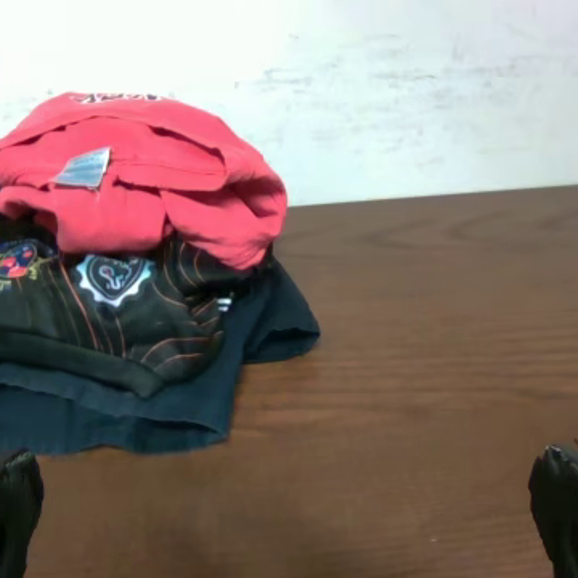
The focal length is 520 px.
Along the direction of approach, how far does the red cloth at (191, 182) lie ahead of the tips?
262 mm
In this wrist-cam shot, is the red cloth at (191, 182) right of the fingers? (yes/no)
no
